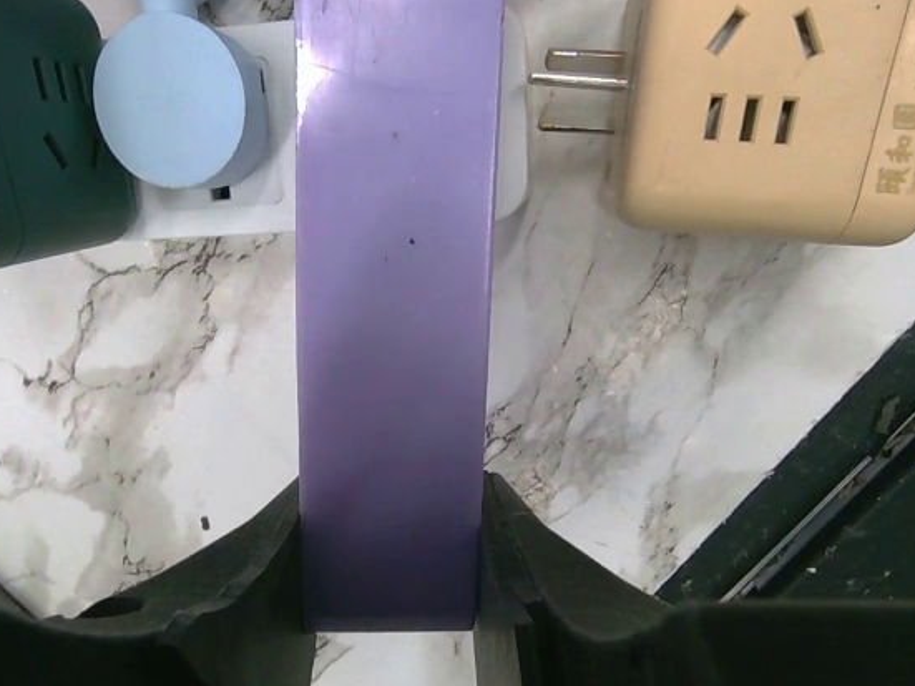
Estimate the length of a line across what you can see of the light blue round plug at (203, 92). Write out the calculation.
Actual size ~ 3.7 cm
Endpoints: (95, 92), (264, 92)
Size in pixels = 264 - 95 = 169 px
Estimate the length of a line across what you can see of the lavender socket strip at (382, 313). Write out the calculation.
Actual size ~ 3.2 cm
Endpoints: (298, 313), (489, 313)
Size in pixels = 489 - 298 = 191 px
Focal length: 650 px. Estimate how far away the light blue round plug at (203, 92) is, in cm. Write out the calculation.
Depth = focal length * actual size / size in pixels = 650 * 3.7 / 169 = 14.2 cm
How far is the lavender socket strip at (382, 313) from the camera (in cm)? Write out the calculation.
Depth = focal length * actual size / size in pixels = 650 * 3.2 / 191 = 10.9 cm
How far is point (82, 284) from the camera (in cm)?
21.4
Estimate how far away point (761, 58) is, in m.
0.116
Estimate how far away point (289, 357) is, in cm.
21.0
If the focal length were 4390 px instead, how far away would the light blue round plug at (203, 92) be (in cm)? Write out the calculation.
Depth = focal length * actual size / size in pixels = 4390 * 3.7 / 169 = 96.1 cm
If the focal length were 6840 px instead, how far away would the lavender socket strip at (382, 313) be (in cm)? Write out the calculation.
Depth = focal length * actual size / size in pixels = 6840 * 3.2 / 191 = 114.6 cm
